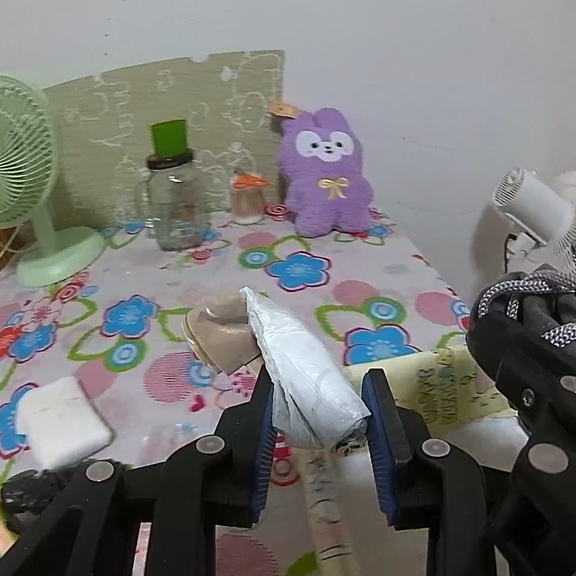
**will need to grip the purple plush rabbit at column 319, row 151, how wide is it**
about 118mm

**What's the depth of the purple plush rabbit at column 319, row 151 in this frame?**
about 541mm

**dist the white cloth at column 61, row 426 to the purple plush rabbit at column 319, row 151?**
about 494mm

